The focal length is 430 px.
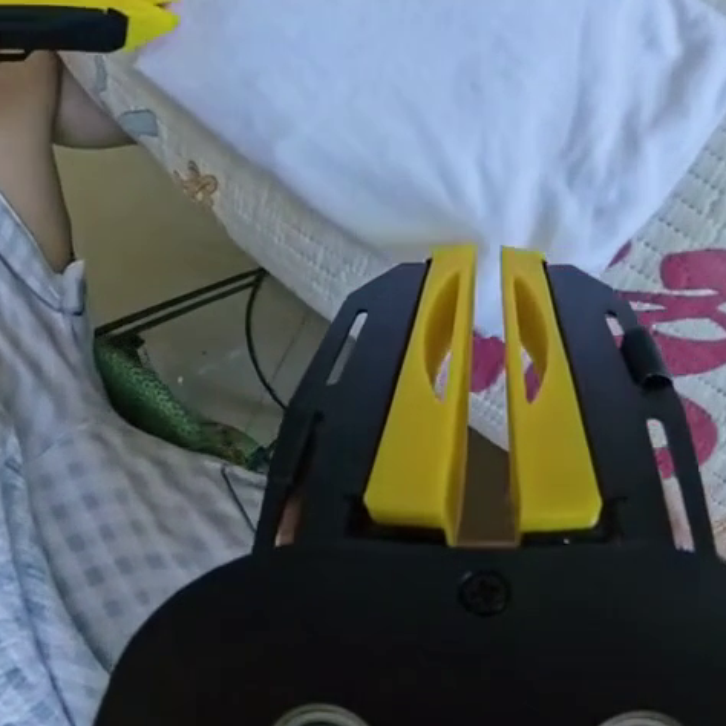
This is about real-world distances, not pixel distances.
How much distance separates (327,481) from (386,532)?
13 mm

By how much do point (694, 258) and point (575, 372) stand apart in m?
0.136

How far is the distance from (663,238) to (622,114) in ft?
0.196

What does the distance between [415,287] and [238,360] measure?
88.4cm

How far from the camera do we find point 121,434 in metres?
0.288

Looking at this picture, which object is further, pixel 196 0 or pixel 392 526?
pixel 196 0

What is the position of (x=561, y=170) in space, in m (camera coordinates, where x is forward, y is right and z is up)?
(0.153, 0.081, 0.080)

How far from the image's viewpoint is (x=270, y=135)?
0.664 ft

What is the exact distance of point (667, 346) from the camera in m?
0.166

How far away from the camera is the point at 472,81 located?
0.495 ft

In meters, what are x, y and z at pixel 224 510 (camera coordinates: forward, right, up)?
(0.260, -0.087, -0.090)

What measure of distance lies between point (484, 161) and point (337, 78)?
82mm

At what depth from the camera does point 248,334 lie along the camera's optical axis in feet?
2.941

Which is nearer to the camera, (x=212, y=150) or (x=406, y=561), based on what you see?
(x=406, y=561)

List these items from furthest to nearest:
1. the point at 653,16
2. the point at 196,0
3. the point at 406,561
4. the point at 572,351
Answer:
the point at 196,0 > the point at 653,16 > the point at 572,351 > the point at 406,561

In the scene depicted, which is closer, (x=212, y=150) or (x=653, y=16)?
(x=653, y=16)

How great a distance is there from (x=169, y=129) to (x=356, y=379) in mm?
262

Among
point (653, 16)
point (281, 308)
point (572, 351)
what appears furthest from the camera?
point (281, 308)

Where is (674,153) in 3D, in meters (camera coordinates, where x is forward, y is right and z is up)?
(0.129, 0.127, 0.084)

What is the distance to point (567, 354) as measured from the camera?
78 mm

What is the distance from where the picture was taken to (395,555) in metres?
0.057

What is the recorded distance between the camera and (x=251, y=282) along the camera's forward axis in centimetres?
82.3

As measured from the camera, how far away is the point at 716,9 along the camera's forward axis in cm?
10.1
